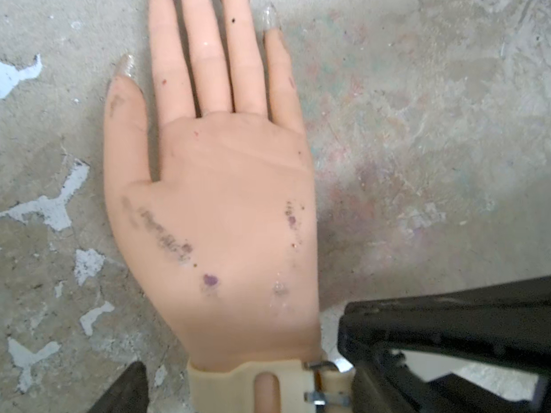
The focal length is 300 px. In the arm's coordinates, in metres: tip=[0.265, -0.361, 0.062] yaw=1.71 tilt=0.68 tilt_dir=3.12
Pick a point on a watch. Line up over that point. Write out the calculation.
Watch: at (245, 392)
Where the gripper would land: (252, 378)
Error right in the picture ~ -0.003 m
Error up in the picture ~ -0.004 m
Picture right, in the arm's axes = (cos(yaw), sin(yaw)) = (cos(1.71), sin(1.71)) = (-0.139, 0.990)
Picture up, in the arm's axes = (-sin(yaw), cos(yaw)) = (-0.990, -0.139)
Move = error right * picture right + error up * picture up = -0.003 * (-0.139, 0.990) + (-0.004) * (-0.990, -0.139) = (0.004, -0.002) m
Target = tip + move = (0.265, -0.361) + (0.004, -0.002) = (0.269, -0.363) m
Length of the move = sqrt(0.004**2 + (-0.002)**2) = 0.004 m
Lined up before moving (within 0.02 m)? 0.004 < 0.02, so yes
